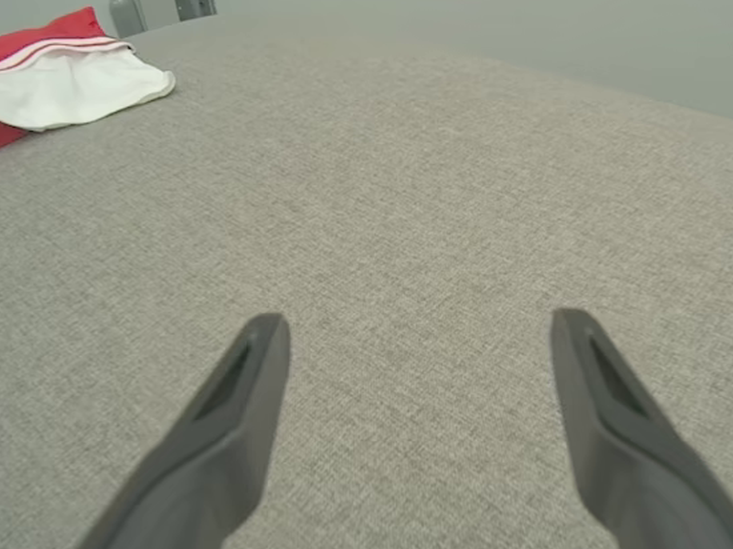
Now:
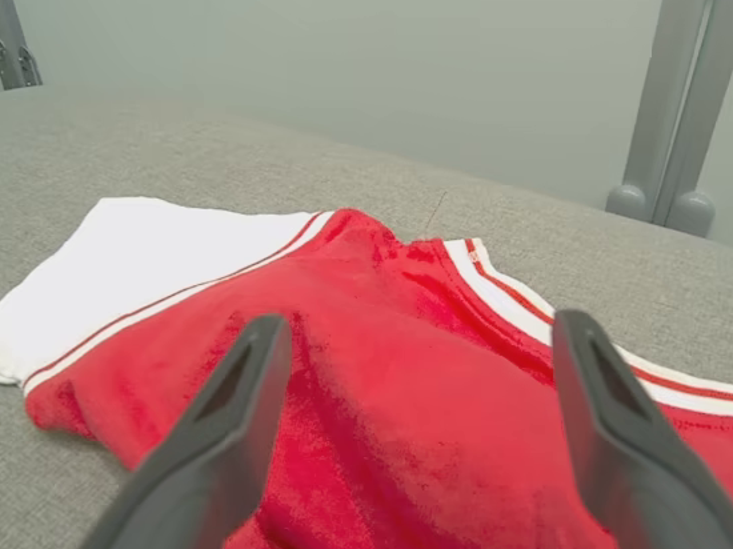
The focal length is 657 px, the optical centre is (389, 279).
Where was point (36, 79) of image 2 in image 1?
[213, 13]
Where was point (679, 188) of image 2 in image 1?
out of view
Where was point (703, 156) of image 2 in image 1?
out of view
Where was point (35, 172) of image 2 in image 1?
[258, 94]
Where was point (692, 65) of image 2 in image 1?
out of view
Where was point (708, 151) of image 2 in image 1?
out of view
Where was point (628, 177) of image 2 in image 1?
out of view
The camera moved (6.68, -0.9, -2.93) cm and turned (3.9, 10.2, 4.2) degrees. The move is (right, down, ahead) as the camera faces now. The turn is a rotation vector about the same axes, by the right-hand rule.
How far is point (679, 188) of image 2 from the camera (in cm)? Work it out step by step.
Match in image 1: out of view, so can't triangulate
Depth by eye ~ 65.8 cm
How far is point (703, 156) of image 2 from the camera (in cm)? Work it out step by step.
Match in image 1: out of view, so can't triangulate
Depth by eye ~ 63.1 cm
